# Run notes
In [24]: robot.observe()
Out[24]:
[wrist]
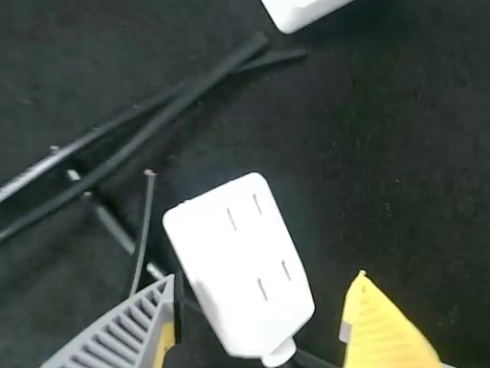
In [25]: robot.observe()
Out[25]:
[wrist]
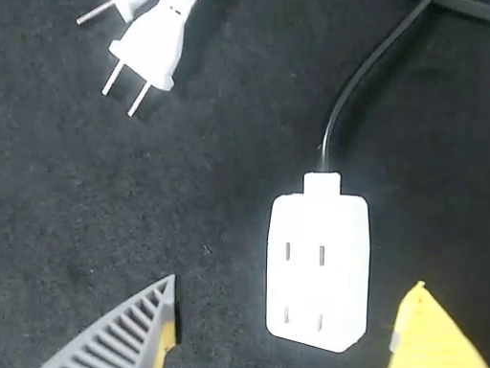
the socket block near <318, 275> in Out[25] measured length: 2 in
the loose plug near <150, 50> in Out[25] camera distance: 6 in
